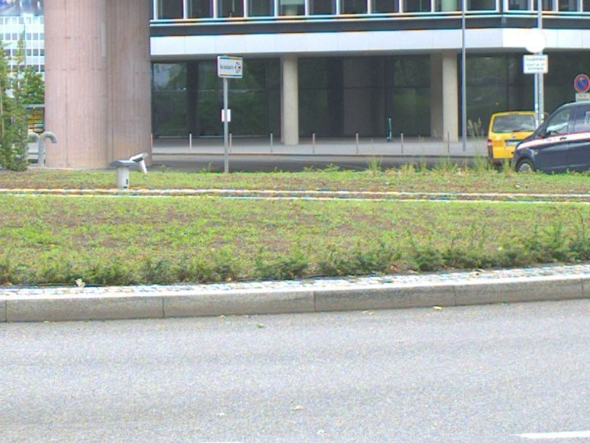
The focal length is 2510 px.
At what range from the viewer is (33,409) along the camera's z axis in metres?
13.8

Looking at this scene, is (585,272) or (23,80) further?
(23,80)

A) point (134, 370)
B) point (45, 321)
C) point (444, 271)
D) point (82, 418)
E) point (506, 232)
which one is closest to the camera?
point (82, 418)

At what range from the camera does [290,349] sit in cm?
1683

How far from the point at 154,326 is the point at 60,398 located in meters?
4.26

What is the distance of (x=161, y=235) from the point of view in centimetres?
2339

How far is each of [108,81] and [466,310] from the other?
60.5 m

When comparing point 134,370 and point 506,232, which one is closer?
point 134,370

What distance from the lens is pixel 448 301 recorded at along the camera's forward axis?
1974cm

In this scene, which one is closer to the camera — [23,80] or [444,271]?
[444,271]

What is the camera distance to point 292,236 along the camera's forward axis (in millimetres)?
23413

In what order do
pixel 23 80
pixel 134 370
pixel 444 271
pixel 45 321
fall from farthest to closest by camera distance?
pixel 23 80, pixel 444 271, pixel 45 321, pixel 134 370

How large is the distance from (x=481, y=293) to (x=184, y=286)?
2.41 m

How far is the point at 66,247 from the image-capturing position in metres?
22.3

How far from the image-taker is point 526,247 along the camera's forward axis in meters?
22.2

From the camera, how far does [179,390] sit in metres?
14.6

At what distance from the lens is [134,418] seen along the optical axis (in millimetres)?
13503

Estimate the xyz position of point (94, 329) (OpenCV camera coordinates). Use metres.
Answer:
(-1.46, 0.78, 18.20)

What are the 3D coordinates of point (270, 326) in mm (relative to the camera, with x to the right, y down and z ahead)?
(-182, 761, 18434)

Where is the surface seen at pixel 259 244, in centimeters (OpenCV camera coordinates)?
(-33, 21, 2295)

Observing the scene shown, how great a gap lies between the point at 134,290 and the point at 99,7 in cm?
6003

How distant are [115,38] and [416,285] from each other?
5955 centimetres

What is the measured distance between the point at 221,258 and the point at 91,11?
192ft
